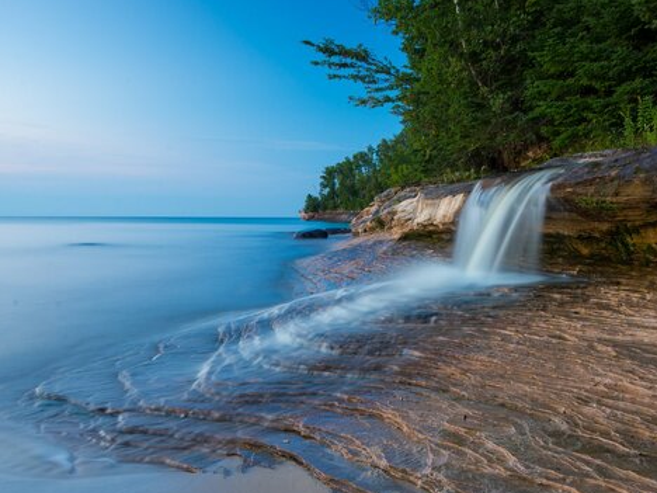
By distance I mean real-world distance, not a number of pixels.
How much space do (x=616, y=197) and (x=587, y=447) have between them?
17.9 feet

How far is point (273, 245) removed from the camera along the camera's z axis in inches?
1138

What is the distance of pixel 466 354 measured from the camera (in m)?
3.86

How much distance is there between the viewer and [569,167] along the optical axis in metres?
7.76

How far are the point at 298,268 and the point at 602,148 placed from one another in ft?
31.1

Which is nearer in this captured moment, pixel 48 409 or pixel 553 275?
pixel 48 409

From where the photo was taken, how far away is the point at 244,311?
29.1 ft

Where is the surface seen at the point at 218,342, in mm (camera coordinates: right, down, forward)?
(-1460, 1284, 5973)

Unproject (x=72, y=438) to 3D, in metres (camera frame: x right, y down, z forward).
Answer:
(-1.96, 1.49, 3.52)

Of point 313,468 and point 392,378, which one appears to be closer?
point 313,468

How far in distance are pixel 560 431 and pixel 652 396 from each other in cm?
78

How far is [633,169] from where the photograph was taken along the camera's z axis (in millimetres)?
6358

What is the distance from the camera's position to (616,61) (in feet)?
31.1

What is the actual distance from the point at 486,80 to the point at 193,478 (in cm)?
1496

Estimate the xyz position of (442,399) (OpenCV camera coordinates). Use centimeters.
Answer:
(85, 113, 314)

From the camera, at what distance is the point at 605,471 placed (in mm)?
2060

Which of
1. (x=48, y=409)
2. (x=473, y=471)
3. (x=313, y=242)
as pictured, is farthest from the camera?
(x=313, y=242)

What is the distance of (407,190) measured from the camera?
18183 mm

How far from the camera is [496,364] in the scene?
3550 mm

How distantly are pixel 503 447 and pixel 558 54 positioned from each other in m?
11.5

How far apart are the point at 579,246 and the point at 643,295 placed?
295 centimetres

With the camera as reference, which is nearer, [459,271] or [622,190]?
[622,190]

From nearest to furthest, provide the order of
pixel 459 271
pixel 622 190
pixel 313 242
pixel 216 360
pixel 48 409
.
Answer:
pixel 48 409 → pixel 216 360 → pixel 622 190 → pixel 459 271 → pixel 313 242
